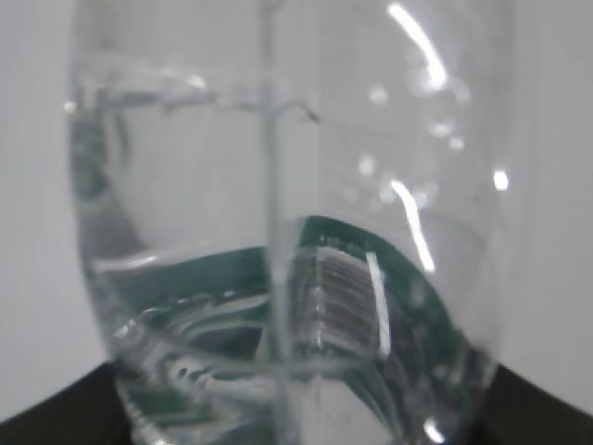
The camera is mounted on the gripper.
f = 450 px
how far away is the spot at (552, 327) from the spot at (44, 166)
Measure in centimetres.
Close to 32.7 cm.
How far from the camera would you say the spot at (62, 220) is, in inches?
The camera is 12.4 in from the spot at (62, 220).
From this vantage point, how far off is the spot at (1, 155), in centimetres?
The spot at (1, 155) sits about 25.4 cm away.
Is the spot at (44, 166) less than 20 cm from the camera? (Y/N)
N
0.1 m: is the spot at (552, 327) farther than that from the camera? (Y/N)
Y
